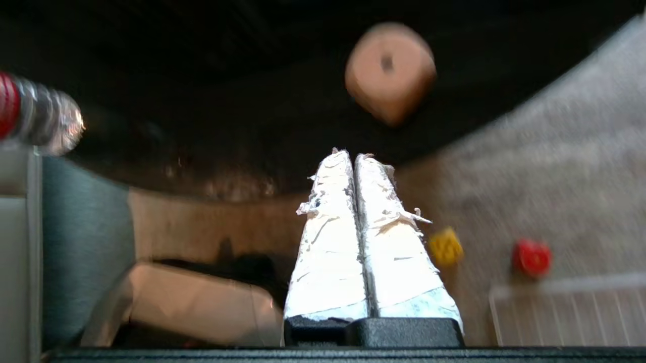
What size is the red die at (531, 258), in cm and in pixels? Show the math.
Actual span ≈ 7.0 cm
Edges: (527, 276), (536, 241)
Span in pixels = √((536 - 527)² + (276 - 241)²) = 36 px
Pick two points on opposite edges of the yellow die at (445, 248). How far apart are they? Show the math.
Actual span ≈ 7.4 cm
Edges: (437, 232), (454, 267)
Span in pixels = √((454 - 437)² + (267 - 232)²) = 39 px
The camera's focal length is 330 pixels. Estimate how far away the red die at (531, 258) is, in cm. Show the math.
Depth = focal length × actual span / span in pixels = 330 × 7.0 / 36 = 64.2 cm
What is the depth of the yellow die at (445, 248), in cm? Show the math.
Depth = focal length × actual span / span in pixels = 330 × 7.4 / 39 = 62.6 cm
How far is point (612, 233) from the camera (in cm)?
59.4
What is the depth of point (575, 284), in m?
0.599
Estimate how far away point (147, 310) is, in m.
0.532
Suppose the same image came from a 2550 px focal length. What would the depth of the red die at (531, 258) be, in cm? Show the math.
Depth = focal length × actual span / span in pixels = 2550 × 7.0 / 36 = 495.8 cm
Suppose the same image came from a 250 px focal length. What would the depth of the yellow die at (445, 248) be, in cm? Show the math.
Depth = focal length × actual span / span in pixels = 250 × 7.4 / 39 = 47.4 cm
